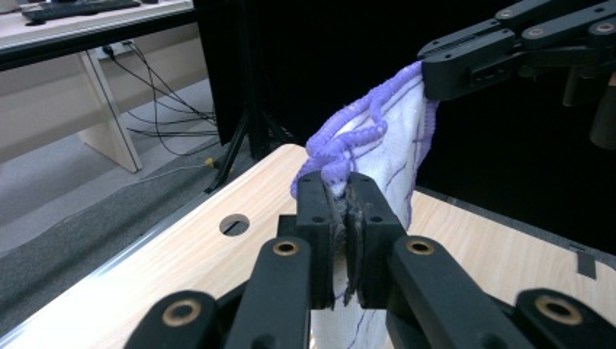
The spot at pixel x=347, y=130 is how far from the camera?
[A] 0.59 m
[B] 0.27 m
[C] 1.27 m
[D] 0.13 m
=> D
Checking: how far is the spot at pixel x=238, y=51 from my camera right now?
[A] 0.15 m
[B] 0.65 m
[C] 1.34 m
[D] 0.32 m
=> C
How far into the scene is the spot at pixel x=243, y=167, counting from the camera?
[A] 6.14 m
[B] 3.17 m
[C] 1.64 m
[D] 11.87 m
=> C
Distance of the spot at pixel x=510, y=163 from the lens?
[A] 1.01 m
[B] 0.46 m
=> A
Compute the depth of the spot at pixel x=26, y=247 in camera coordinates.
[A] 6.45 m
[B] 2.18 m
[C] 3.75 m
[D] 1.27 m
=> D
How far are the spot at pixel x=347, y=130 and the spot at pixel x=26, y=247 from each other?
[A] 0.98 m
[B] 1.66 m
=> B
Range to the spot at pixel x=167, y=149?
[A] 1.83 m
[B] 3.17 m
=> A
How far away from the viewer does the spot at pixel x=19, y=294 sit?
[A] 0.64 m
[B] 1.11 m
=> B
